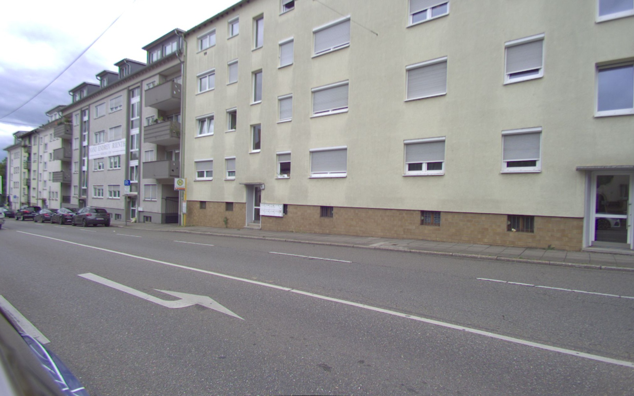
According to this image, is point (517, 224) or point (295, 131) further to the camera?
point (295, 131)

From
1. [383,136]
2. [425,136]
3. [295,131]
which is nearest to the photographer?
[425,136]

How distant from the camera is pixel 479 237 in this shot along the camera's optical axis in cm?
1140

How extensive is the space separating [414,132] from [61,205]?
46.5 m

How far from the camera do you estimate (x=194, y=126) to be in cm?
2288

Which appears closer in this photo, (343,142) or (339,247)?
(339,247)

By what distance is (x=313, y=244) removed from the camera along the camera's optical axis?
13.1 meters

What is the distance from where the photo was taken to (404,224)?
13.1m

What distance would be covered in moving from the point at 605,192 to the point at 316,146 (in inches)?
439

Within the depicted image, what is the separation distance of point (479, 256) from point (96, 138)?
129 ft

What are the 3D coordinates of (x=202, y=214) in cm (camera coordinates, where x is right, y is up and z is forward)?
(-740, -117, 2219)

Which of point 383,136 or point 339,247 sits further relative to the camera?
point 383,136

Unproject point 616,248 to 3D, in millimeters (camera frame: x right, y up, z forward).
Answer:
(8704, -1454, 9430)

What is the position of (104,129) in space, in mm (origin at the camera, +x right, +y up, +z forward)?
(-21147, 6627, 33512)

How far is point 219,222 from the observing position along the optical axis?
2094 cm

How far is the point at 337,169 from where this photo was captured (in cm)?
1534

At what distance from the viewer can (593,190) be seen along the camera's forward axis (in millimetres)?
9758

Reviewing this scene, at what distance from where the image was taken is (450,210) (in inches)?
471

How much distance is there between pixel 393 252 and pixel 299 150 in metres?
7.98

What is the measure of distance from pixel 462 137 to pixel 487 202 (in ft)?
7.82

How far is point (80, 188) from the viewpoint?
124 feet

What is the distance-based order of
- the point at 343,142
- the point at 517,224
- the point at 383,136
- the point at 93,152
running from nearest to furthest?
the point at 517,224 → the point at 383,136 → the point at 343,142 → the point at 93,152

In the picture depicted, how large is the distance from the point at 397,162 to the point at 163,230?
53.6 ft
